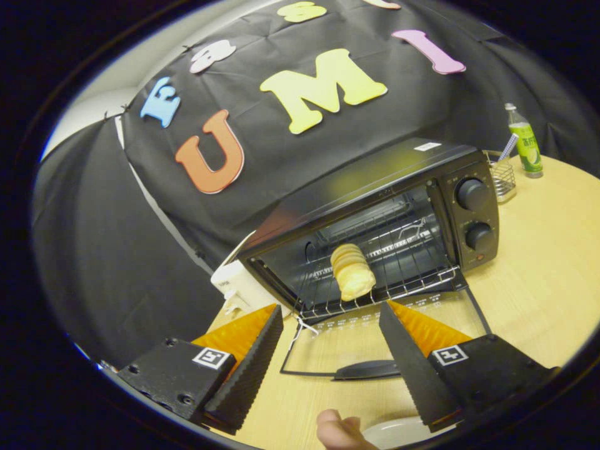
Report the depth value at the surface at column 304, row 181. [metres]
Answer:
about 0.594 m
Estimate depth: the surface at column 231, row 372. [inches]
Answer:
about 2.5 in
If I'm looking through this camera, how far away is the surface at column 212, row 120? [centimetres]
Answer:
about 61.6 cm
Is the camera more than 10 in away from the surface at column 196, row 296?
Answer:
yes
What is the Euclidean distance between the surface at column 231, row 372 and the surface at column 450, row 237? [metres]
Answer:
about 0.232 m
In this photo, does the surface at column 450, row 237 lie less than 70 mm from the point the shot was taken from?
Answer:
no
